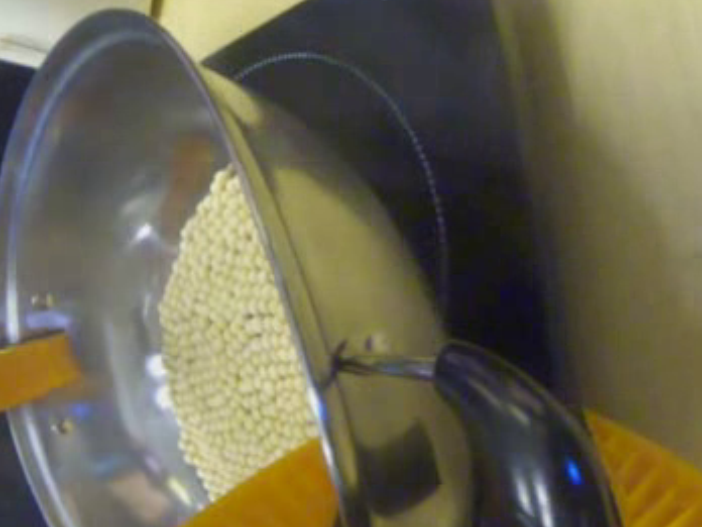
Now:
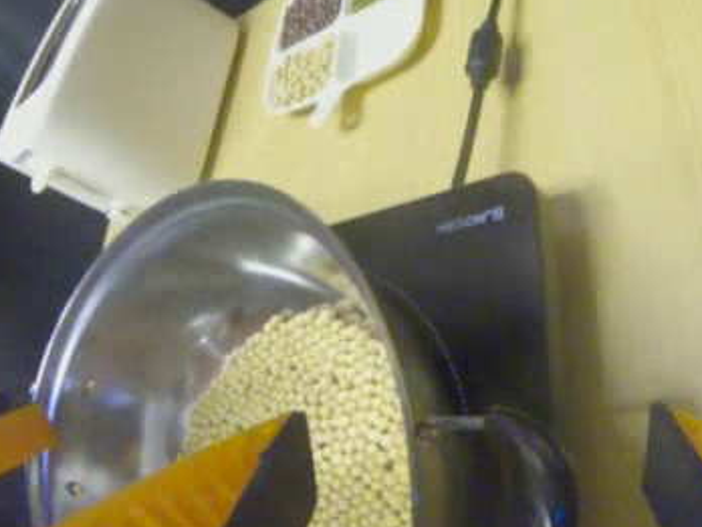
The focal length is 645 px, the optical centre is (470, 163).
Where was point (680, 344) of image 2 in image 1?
[658, 90]
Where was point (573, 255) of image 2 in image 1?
[534, 15]
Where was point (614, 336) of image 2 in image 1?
[587, 90]
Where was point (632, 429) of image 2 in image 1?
[620, 186]
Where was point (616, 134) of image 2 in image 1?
out of view
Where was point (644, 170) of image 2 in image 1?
out of view
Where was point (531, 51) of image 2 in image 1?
out of view
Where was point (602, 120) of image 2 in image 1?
out of view
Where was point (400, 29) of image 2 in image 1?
out of view
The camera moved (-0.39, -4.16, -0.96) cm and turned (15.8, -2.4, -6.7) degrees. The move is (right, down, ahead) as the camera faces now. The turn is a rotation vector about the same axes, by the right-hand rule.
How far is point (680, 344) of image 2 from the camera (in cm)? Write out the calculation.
Same point in image 1: (658, 90)
Lens distortion: too large to triangulate
Depth by eye ≈ 25.4 cm
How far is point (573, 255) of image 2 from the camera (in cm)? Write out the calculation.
Same point in image 1: (534, 15)
Lens distortion: too large to triangulate
Depth by eye ≈ 30.6 cm
